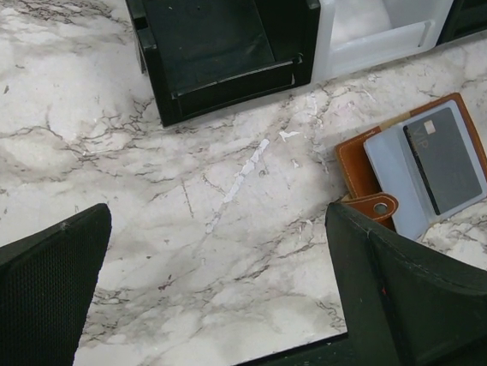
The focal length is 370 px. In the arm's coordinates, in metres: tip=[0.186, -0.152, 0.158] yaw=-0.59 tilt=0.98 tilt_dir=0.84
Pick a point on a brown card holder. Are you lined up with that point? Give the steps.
Brown card holder: at (367, 199)
Going straight down, the gripper lands at: (186, 204)
Gap right in the picture ≈ 0.126 m
Gap up in the picture ≈ 0.004 m
Picture right, in the arm's axes = (cos(yaw), sin(yaw)) = (cos(-0.59), sin(-0.59)) = (0.831, -0.556)
Picture up, in the arm's axes = (-sin(yaw), cos(yaw)) = (0.556, 0.831)
Move = gap right × picture right + gap up × picture up = 0.126 × (0.831, -0.556) + 0.004 × (0.556, 0.831) = (0.107, -0.067) m
New position = tip + move = (0.186, -0.152) + (0.107, -0.067) = (0.293, -0.219) m
Length of the move = √(0.107² + (-0.067)²) = 0.126 m
Lined up (within 0.02 m)? 0.126 ≥ 0.02, so no
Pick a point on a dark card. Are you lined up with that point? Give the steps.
Dark card: at (433, 134)
Going straight down, the gripper lands at: (186, 204)
Gap right in the picture ≈ 0.217 m
Gap up in the picture ≈ 0.061 m
Picture right, in the arm's axes = (cos(yaw), sin(yaw)) = (cos(-0.59), sin(-0.59)) = (0.831, -0.556)
Picture up, in the arm's axes = (-sin(yaw), cos(yaw)) = (0.556, 0.831)
Move = gap right × picture right + gap up × picture up = 0.217 × (0.831, -0.556) + 0.061 × (0.556, 0.831) = (0.214, -0.070) m
New position = tip + move = (0.186, -0.152) + (0.214, -0.070) = (0.400, -0.222) m
Length of the move = √(0.214² + (-0.070)²) = 0.225 m
Lined up (within 0.02 m)? 0.225 ≥ 0.02, so no
